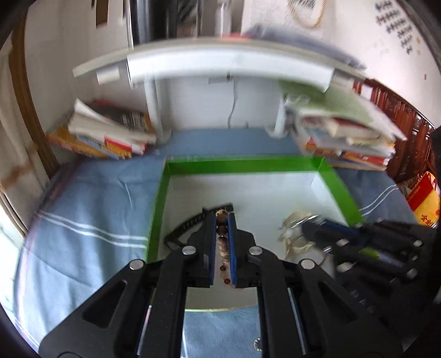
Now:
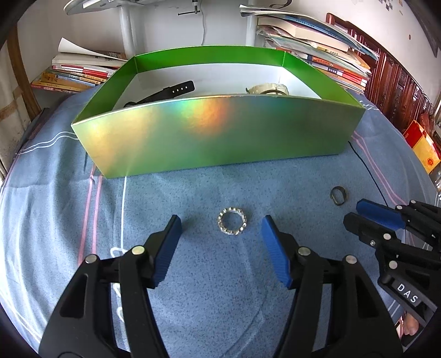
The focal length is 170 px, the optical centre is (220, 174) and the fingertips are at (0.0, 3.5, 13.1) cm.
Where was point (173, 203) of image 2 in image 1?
[224, 333]
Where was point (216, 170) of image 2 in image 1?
[254, 310]
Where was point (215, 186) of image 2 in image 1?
[253, 322]
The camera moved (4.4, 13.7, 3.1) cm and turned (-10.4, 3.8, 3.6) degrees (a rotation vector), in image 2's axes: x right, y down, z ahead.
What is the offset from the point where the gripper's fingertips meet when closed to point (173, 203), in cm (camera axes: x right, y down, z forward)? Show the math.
Same point in image 1: (224, 333)
Lens distortion: too large to triangulate
Depth ~ 13.5 cm
Right of the camera = (x - centre x) * depth / focal length = (173 - 220) * 13.5 / 170 = -3.7 cm
Down from the camera = (y - centre y) * depth / focal length = (203 - 174) * 13.5 / 170 = 2.3 cm
Offset = (right, down, depth) - fingertips = (-3.7, 2.3, 13.5) - (0.0, 3.5, 13.1) = (-3.7, -1.2, 0.4) cm
Between the fingers? maybe
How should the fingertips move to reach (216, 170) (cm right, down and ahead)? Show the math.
Same point in image 1: (254, 310)
Lens distortion: too large to triangulate
Depth ~ 15.7 cm
Right of the camera = (x - centre x) * depth / focal length = (216 - 220) * 15.7 / 170 = -0.4 cm
Down from the camera = (y - centre y) * depth / focal length = (170 - 174) * 15.7 / 170 = -0.4 cm
Offset = (right, down, depth) - fingertips = (-0.4, -0.4, 15.7) - (0.0, 3.5, 13.1) = (-0.4, -3.9, 2.6) cm
Between the fingers? no
